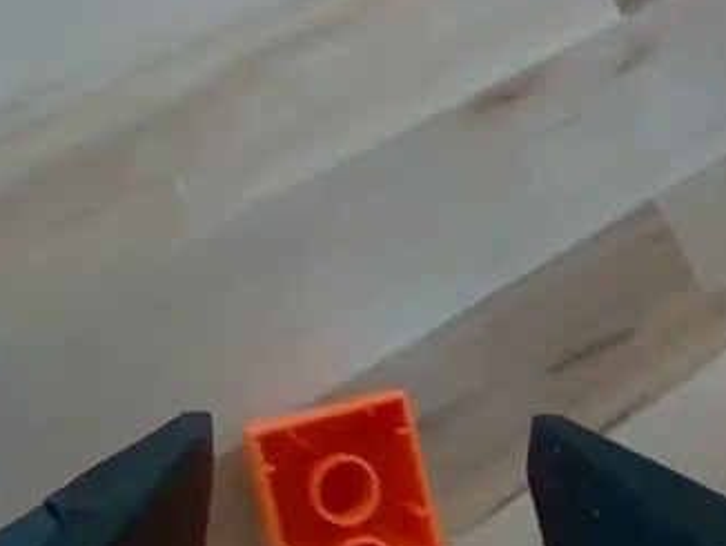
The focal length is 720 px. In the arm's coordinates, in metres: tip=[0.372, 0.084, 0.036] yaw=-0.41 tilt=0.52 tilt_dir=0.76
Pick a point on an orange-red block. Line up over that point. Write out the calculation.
Orange-red block: pixel (337, 460)
Going straight down, the gripper lands at: (339, 445)
Offset right in the picture ≈ 0.000 m
Offset up in the picture ≈ -0.002 m
Picture right, in the arm's axes = (cos(yaw), sin(yaw)) = (cos(-0.41), sin(-0.41)) = (0.917, -0.399)
Picture up, in the arm's axes = (-sin(yaw), cos(yaw)) = (0.399, 0.917)
Move = offset right · picture right + offset up · picture up = 0.000 · (0.917, -0.399) + (-0.002) · (0.399, 0.917) = (-0.001, -0.002) m
Target = tip + move = (0.372, 0.084) + (-0.001, -0.002) = (0.371, 0.082) m
Length of the move = √((-0.001)² + (-0.002)²) = 0.002 m
Lined up to begin with (within 0.02 m)? 0.002 < 0.02, so yes
